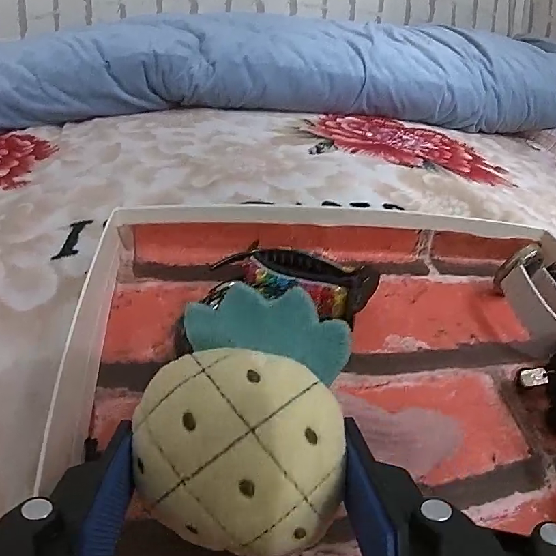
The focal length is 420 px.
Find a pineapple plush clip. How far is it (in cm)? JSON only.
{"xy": [240, 424], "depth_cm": 9.6}
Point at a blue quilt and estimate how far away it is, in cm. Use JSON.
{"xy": [479, 82], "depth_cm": 56.4}
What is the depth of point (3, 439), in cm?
15.6
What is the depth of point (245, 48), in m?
0.525
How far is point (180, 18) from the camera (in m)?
0.576
